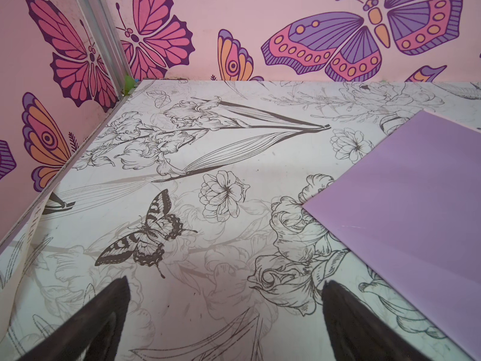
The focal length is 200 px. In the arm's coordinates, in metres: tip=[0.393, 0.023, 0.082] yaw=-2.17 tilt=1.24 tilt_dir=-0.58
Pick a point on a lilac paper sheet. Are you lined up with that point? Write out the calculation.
Lilac paper sheet: at (424, 208)
Where the gripper would land if lowered straight down: (227, 326)
Error right in the image: about 0.194 m
Error up in the image: about 0.083 m
Image right, in the arm's axes = (cos(yaw), sin(yaw)) = (cos(-2.17), sin(-2.17)) = (-0.564, -0.826)
Image up, in the arm's axes = (-sin(yaw), cos(yaw)) = (0.826, -0.564)
Move = error right * image right + error up * image up = 0.194 * (-0.564, -0.826) + 0.083 * (0.826, -0.564) = (-0.041, -0.207) m
Goal = tip + move = (0.393, 0.023) + (-0.041, -0.207) = (0.352, -0.184) m
Length of the move = sqrt((-0.041)^2 + (-0.207)^2) = 0.211 m
Lined up (within 0.02 m)? 0.211 >= 0.02, so no
